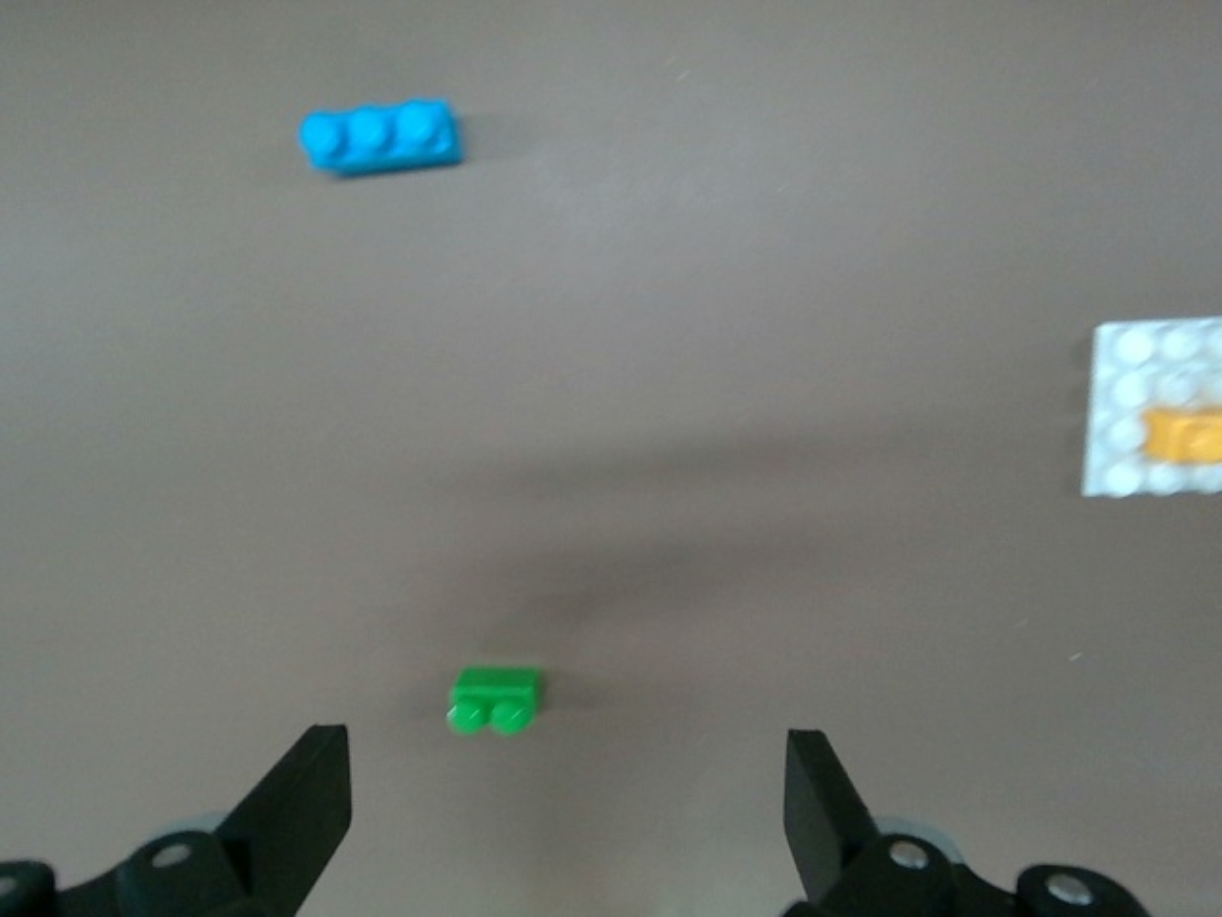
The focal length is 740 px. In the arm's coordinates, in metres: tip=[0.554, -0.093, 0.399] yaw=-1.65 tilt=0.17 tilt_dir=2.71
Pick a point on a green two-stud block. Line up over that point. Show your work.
Green two-stud block: at (499, 698)
Going straight down, the gripper lands at: (633, 419)
Error right in the picture ≈ -0.105 m
Error up in the picture ≈ -0.208 m
Picture right, in the arm's axes = (cos(yaw), sin(yaw)) = (cos(-1.65), sin(-1.65)) = (-0.079, -0.997)
Picture up, in the arm's axes = (-sin(yaw), cos(yaw)) = (0.997, -0.079)
Move = error right · picture right + error up · picture up = -0.105 · (-0.079, -0.997) + (-0.208) · (0.997, -0.079) = (-0.199, 0.121) m
New position = tip + move = (0.554, -0.093) + (-0.199, 0.121) = (0.355, 0.028) m
Distance to move = √((-0.199)² + 0.121²) = 0.233 m
Lined up before the move (within 0.02 m)? 0.233 ≥ 0.02, so no
